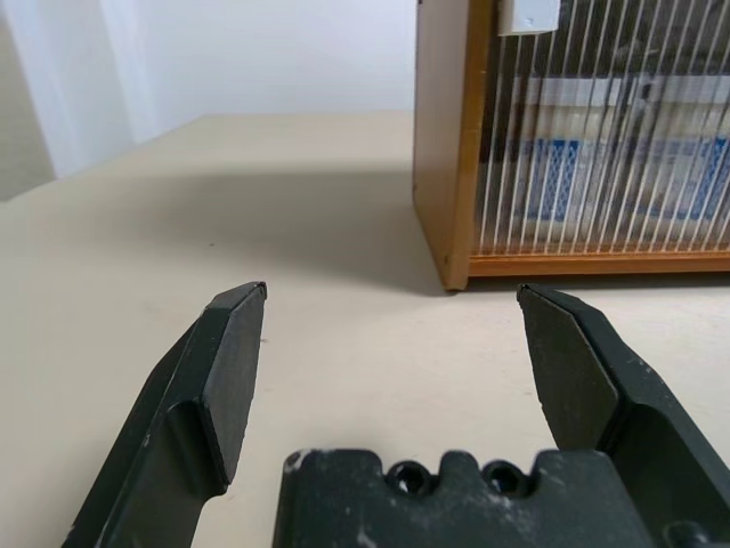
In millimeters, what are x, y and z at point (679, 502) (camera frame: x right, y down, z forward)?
(43, 31, 62)

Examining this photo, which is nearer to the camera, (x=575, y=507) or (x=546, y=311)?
(x=575, y=507)

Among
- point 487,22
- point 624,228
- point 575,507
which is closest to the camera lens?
point 575,507

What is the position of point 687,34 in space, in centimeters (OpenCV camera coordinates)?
(13.6, -10.2, 18.9)

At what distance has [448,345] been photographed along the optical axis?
0.201m

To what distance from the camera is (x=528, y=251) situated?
0.237m

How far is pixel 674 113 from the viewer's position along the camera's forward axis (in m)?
0.205

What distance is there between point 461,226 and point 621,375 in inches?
6.10

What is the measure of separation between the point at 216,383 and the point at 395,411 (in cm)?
10.6

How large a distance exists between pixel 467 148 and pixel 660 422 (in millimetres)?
159

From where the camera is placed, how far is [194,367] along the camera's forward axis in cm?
7.1

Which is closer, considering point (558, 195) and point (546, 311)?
point (546, 311)

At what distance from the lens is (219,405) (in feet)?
0.235

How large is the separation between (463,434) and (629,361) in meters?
0.092

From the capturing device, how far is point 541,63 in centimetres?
19.5

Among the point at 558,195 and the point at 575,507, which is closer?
the point at 575,507

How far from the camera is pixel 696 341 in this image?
0.651 feet

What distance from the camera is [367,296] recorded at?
241mm

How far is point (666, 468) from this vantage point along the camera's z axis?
0.064 m

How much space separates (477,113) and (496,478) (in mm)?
169

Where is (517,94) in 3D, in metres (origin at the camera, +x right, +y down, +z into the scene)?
(0.068, -0.082, 0.201)

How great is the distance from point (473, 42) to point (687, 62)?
9.6 cm

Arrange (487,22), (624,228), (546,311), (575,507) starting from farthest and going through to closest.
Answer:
1. (624,228)
2. (487,22)
3. (546,311)
4. (575,507)
